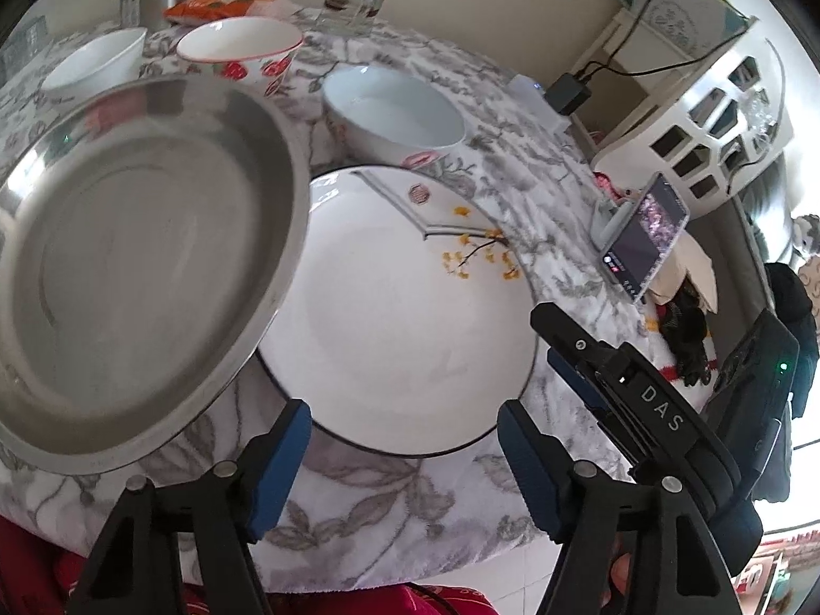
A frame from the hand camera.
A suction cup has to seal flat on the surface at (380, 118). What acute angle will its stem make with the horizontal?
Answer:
about 78°
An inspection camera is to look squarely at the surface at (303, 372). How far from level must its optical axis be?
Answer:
about 43°
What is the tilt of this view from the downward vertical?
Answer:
about 31°
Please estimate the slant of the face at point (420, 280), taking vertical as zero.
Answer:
about 88°
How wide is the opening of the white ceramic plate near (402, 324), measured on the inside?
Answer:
about 0.17 meters
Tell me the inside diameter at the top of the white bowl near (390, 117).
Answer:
about 0.11 meters
